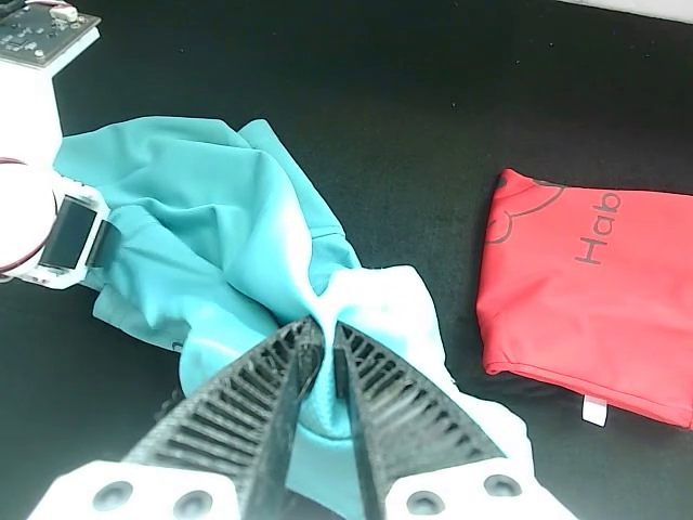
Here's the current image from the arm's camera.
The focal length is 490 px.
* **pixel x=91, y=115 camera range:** 14.0 in
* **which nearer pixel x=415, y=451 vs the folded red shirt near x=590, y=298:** pixel x=415, y=451
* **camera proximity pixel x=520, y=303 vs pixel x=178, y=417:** pixel x=178, y=417
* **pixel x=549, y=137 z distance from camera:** 13.9 in
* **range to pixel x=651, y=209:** 12.3 in
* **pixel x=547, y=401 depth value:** 12.5 in
